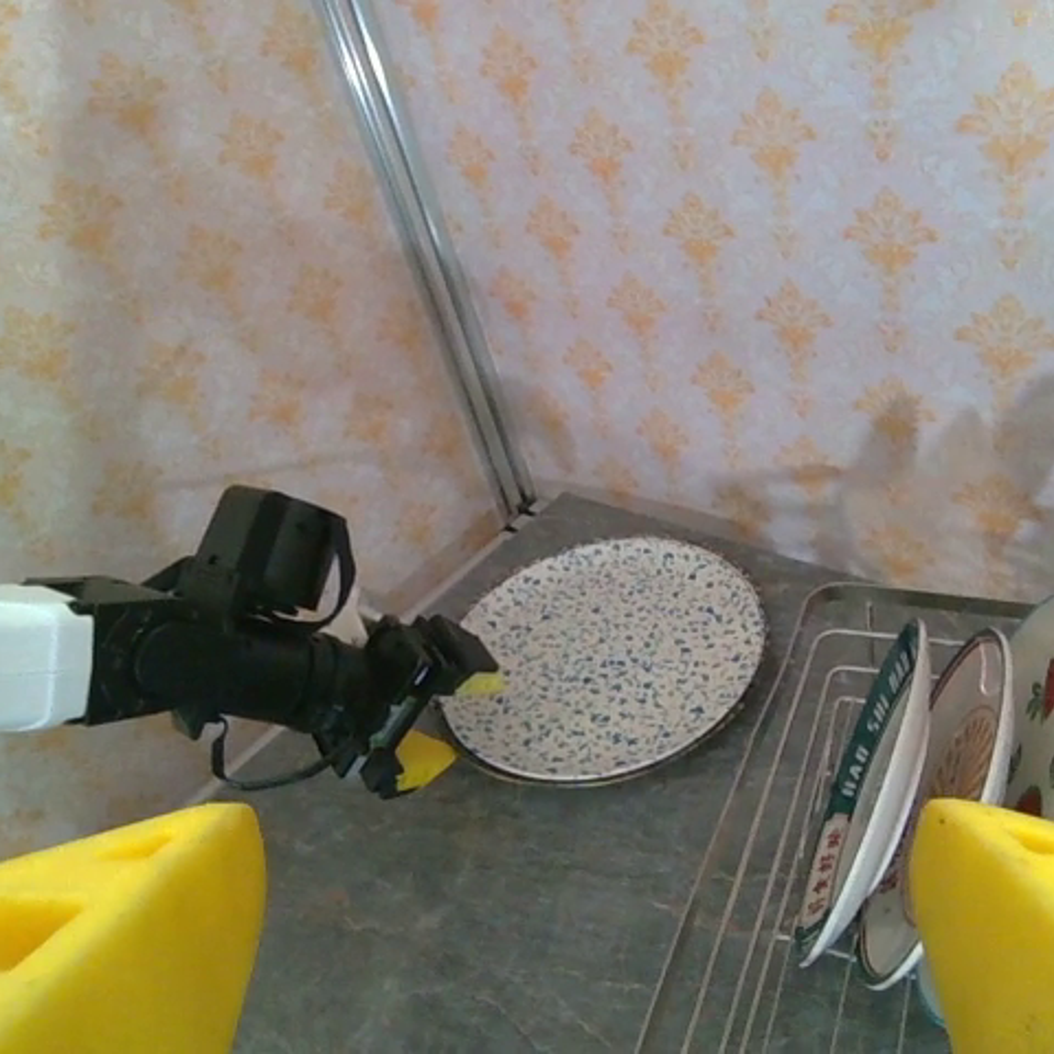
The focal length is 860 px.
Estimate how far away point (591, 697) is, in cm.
62.7
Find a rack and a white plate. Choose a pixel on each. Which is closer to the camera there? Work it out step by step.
Rack: at (734, 989), depth ≈ 46.4 cm
White plate: at (626, 642), depth ≈ 66.5 cm
Comparison: 46.4 < 66.5
Closer: rack
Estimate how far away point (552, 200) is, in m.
0.680
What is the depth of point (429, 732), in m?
0.662
